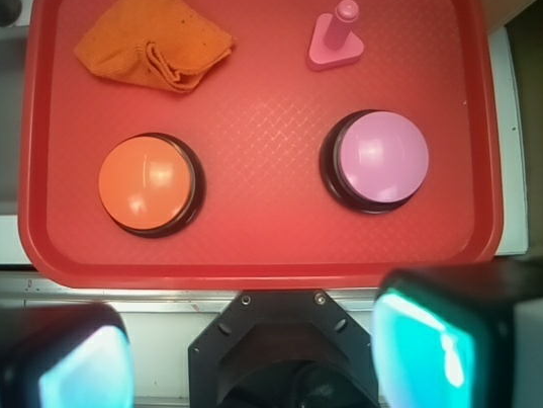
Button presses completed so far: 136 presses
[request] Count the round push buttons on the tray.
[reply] Two buttons.
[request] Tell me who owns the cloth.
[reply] I can't tell from the photo who owns the cloth.
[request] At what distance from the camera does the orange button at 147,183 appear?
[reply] ~24.4cm
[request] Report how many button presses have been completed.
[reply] 136 presses.
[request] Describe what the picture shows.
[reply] A red tray seen from above holds an orange cloth, a pink triangular piece with a peg, and two round buttons, one orange and one pinkish purple, with parts of a gripper along the bottom edge.
